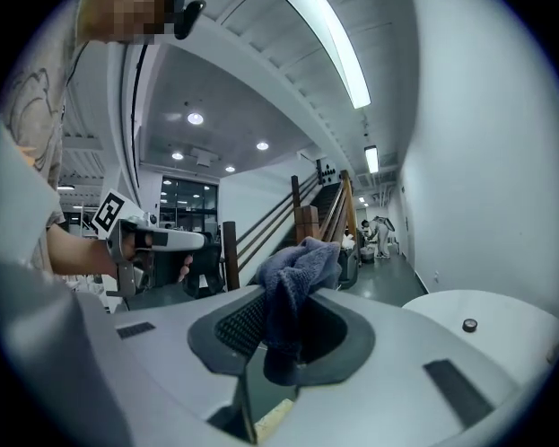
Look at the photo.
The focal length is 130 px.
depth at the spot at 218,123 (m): 3.75
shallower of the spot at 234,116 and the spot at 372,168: spot at 372,168
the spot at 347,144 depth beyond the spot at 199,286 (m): 0.73
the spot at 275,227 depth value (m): 2.84
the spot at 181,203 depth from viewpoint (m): 5.82
